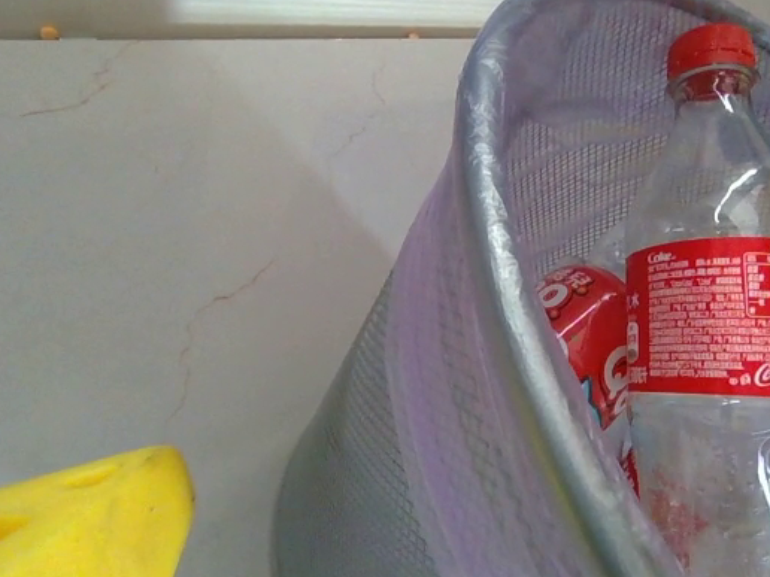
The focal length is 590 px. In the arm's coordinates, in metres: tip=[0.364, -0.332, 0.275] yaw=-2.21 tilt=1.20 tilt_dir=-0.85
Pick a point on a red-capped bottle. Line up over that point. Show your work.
Red-capped bottle: pixel (727, 289)
Going straight down, the gripper lands at: (483, 475)
Offset right in the image ≈ 0.083 m
Offset up in the image ≈ 0.067 m
Image right, in the arm's axes = (cos(yaw), sin(yaw)) = (cos(-2.21), sin(-2.21)) = (-0.597, -0.803)
Image up, in the arm's axes = (-sin(yaw), cos(yaw)) = (0.803, -0.597)
Move = offset right × image right + offset up × image up = 0.083 × (-0.597, -0.803) + 0.067 × (0.803, -0.597) = (0.004, -0.107) m
Goal = tip + move = (0.364, -0.332) + (0.004, -0.107) = (0.368, -0.439) m
Distance to move = √(0.004² + (-0.107)²) = 0.107 m
Lined up to begin with (within 0.02 m)? 0.107 ≥ 0.02, so no
